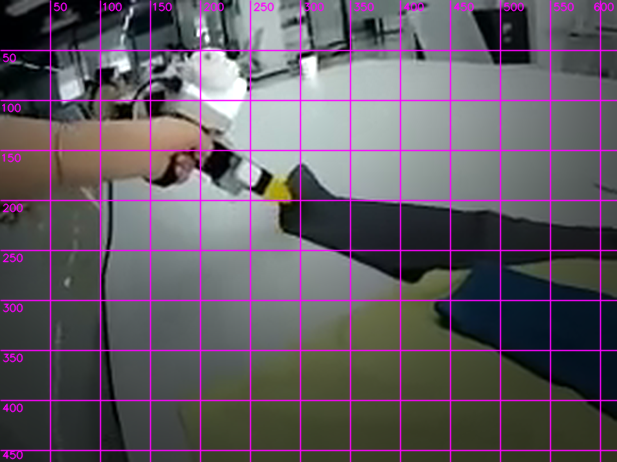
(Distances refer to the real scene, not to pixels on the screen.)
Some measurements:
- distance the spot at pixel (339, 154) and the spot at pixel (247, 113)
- 27.6 in
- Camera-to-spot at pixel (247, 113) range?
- 56.5 in
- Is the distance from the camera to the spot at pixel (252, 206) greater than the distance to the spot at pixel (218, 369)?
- yes
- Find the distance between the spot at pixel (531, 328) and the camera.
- 12.5 in
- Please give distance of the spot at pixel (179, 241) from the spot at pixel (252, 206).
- 4.6 in
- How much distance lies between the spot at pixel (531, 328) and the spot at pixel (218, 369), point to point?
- 10.0 in
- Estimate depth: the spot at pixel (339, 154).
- 32.3 in
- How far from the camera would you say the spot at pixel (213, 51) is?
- 18.0 in
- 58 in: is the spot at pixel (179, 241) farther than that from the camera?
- no
